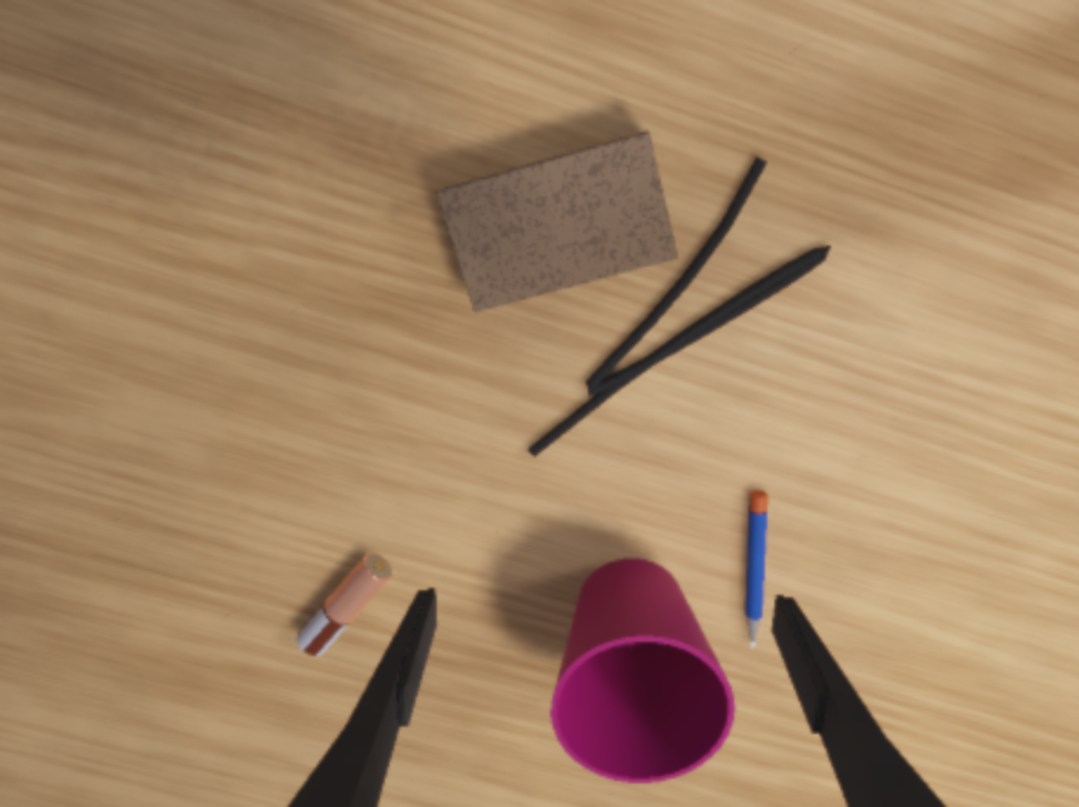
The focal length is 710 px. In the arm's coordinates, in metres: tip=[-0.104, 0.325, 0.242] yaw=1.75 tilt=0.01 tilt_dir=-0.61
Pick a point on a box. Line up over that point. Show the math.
Box: pixel (560, 222)
Going straight down, the gripper lands at: (591, 363)
Error right in the picture: about -0.016 m
Error up in the picture: about 0.073 m
Picture right, in the arm's axes = (cos(yaw), sin(yaw)) = (cos(1.75), sin(1.75)) = (-0.178, 0.984)
Picture up, in the arm's axes = (-sin(yaw), cos(yaw)) = (-0.984, -0.178)
Move = error right * picture right + error up * picture up = -0.016 * (-0.178, 0.984) + 0.073 * (-0.984, -0.178) = (-0.069, -0.029) m
New position = tip + move = (-0.104, 0.325) + (-0.069, -0.029) = (-0.173, 0.296) m
Distance to move = sqrt((-0.069)^2 + (-0.029)^2) = 0.075 m
Already lined up (within 0.02 m)? 0.075 >= 0.02, so no
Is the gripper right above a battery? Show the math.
Battery: pixel (343, 605)
Going straight down, the gripper lands at: (591, 363)
Error right in the picture: about -0.129 m
Error up in the picture: about -0.133 m
Picture right, in the arm's axes = (cos(yaw), sin(yaw)) = (cos(1.75), sin(1.75)) = (-0.178, 0.984)
Picture up, in the arm's axes = (-sin(yaw), cos(yaw)) = (-0.984, -0.178)
Move = error right * picture right + error up * picture up = -0.129 * (-0.178, 0.984) + (-0.133) * (-0.984, -0.178) = (0.154, -0.103) m
New position = tip + move = (-0.104, 0.325) + (0.154, -0.103) = (0.050, 0.222) m
Distance to move = sqrt(0.154^2 + (-0.103)^2) = 0.185 m
Lined up (within 0.02 m)? 0.185 >= 0.02, so no
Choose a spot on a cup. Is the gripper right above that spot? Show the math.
Cup: pixel (638, 685)
Going straight down, the gripper lands at: (591, 363)
Error right in the picture: about 0.030 m
Error up in the picture: about -0.172 m
Picture right, in the arm's axes = (cos(yaw), sin(yaw)) = (cos(1.75), sin(1.75)) = (-0.178, 0.984)
Picture up, in the arm's axes = (-sin(yaw), cos(yaw)) = (-0.984, -0.178)
Move = error right * picture right + error up * picture up = 0.030 * (-0.178, 0.984) + (-0.172) * (-0.984, -0.178) = (0.164, 0.060) m
New position = tip + move = (-0.104, 0.325) + (0.164, 0.060) = (0.060, 0.385) m
Distance to move = sqrt(0.164^2 + 0.060^2) = 0.175 m
Lined up (within 0.02 m)? 0.175 >= 0.02, so no
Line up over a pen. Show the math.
Pen: pixel (756, 560)
Going straight down, the gripper lands at: (591, 363)
Error right in the picture: about 0.092 m
Error up in the picture: about -0.105 m
Picture right, in the arm's axes = (cos(yaw), sin(yaw)) = (cos(1.75), sin(1.75)) = (-0.178, 0.984)
Picture up, in the arm's axes = (-sin(yaw), cos(yaw)) = (-0.984, -0.178)
Move = error right * picture right + error up * picture up = 0.092 * (-0.178, 0.984) + (-0.105) * (-0.984, -0.178) = (0.087, 0.109) m
New position = tip + move = (-0.104, 0.325) + (0.087, 0.109) = (-0.017, 0.434) m
Distance to move = sqrt(0.087^2 + 0.109^2) = 0.139 m
Already lined up (within 0.02 m)? 0.139 >= 0.02, so no
